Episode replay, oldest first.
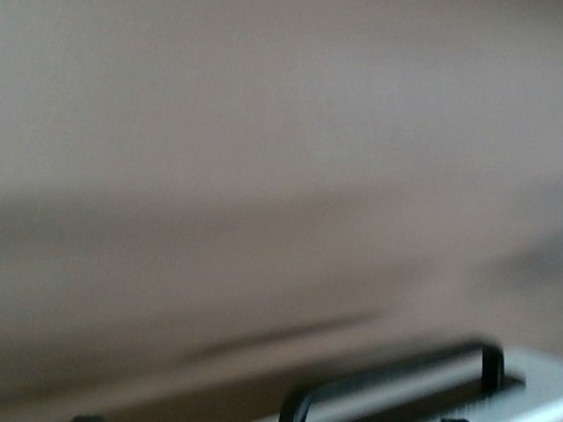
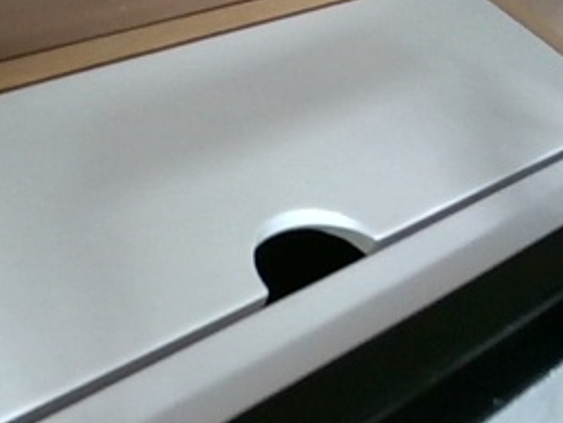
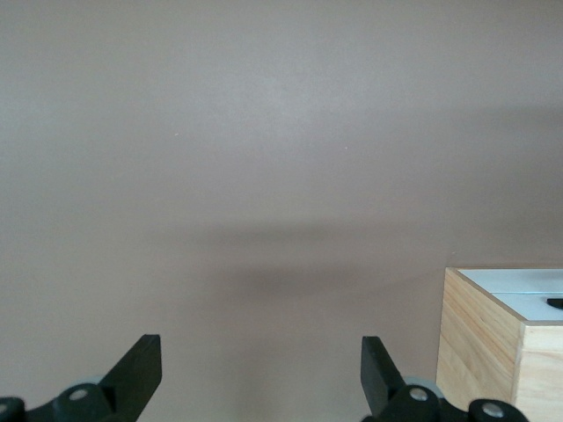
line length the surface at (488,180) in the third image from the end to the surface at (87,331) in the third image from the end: 16.4 in
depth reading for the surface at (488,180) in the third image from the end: 22.9 in
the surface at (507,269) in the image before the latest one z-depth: 9.3 in
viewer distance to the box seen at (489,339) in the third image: 17.9 in
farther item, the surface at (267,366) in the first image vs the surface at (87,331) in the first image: The surface at (267,366) in the first image
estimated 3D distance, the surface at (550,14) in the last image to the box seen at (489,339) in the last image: 19.0 in
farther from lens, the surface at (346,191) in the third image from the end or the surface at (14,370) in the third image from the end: The surface at (346,191) in the third image from the end
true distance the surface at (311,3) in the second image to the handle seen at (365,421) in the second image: 7.9 in
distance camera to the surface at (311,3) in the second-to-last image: 13.4 in
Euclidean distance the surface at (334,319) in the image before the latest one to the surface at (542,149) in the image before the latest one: 4.8 in
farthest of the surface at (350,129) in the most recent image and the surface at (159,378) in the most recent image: The surface at (350,129) in the most recent image
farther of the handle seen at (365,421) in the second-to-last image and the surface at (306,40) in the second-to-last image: The surface at (306,40) in the second-to-last image
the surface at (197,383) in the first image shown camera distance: 16.1 in
